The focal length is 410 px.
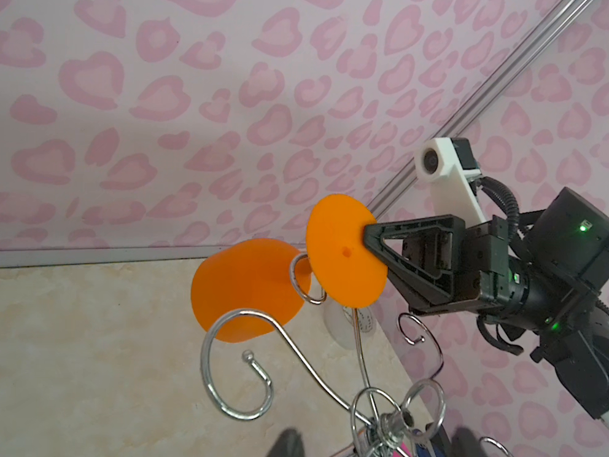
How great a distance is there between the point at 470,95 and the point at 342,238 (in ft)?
2.140

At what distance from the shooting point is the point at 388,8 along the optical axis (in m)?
0.543

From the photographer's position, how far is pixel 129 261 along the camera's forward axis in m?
0.652

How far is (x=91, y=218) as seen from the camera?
596 millimetres

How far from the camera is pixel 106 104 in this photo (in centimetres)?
47.7

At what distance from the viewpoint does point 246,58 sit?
50.8 cm

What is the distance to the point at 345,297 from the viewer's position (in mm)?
280

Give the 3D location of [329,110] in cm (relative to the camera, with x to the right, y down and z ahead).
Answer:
(4.3, -17.4, 64.6)

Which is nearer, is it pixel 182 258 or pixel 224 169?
pixel 224 169

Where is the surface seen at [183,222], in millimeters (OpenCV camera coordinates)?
(-182, -11, 688)

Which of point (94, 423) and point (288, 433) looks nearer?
point (288, 433)

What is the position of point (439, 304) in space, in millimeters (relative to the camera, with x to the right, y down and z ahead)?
(105, 55, 308)

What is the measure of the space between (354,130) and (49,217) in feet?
1.467

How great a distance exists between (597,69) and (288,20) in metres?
0.583

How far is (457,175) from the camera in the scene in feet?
1.098

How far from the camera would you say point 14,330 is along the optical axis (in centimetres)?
50.2

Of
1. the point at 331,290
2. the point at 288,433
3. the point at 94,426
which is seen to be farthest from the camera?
the point at 94,426

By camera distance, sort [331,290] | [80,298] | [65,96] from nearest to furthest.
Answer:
[331,290]
[65,96]
[80,298]

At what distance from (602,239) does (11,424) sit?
1.827 ft

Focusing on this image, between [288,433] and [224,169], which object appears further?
[224,169]

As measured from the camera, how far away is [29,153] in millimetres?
484

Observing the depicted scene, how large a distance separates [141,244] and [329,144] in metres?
0.330

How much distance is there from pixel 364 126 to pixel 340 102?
0.093 meters
